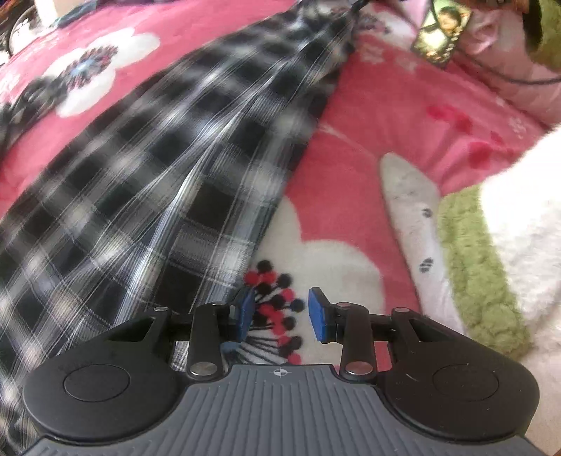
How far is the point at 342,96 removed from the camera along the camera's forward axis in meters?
0.247

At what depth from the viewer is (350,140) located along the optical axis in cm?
22.6

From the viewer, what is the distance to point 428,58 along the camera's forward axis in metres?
0.301

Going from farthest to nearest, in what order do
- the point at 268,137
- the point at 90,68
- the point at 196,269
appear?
1. the point at 90,68
2. the point at 268,137
3. the point at 196,269

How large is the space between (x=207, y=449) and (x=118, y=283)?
0.138 metres

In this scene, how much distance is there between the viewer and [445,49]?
0.909ft

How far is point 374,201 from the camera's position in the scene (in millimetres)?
208

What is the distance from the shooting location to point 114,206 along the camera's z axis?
15.8 cm

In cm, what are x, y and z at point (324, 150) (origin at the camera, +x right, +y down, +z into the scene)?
(3.7, -7.0, 21.7)

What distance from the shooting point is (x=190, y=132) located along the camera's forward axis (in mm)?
189

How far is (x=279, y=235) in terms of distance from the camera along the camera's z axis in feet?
0.599

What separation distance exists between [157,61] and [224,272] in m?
0.277

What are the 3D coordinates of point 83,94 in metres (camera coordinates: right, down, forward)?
(-0.247, -0.171, 0.218)

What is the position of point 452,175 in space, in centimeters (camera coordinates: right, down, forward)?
(18.0, -5.9, 22.6)

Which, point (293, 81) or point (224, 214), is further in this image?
point (293, 81)

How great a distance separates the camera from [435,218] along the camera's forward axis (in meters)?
0.200

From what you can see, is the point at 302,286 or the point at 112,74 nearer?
the point at 302,286

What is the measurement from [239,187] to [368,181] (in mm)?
111

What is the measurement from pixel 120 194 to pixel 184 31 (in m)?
0.290

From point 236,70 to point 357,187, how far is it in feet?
0.549

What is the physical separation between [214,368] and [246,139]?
16.5 cm

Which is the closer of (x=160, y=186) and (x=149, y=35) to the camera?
(x=160, y=186)

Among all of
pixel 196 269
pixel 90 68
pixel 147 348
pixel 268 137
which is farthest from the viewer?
pixel 90 68
